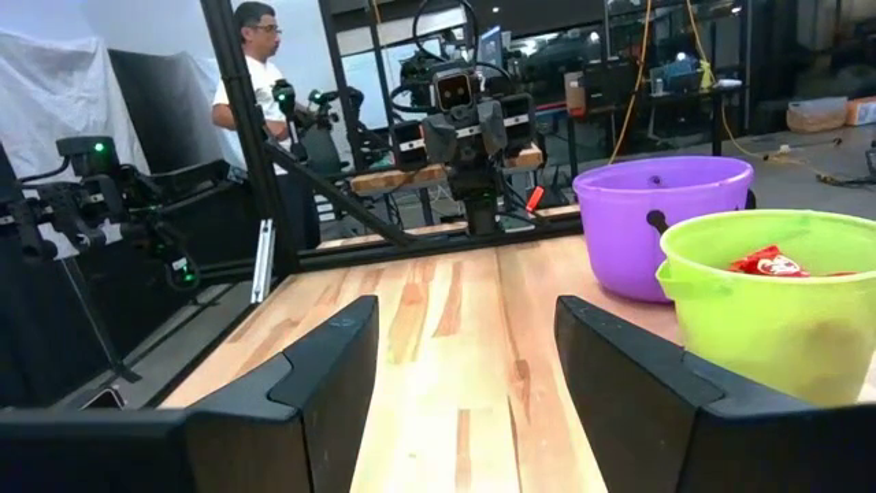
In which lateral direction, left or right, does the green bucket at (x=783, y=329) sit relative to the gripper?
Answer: right
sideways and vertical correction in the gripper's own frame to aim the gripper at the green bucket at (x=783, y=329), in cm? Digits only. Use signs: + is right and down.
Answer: (20.5, 9.0)
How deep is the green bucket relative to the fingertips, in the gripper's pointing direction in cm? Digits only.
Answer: 14.3
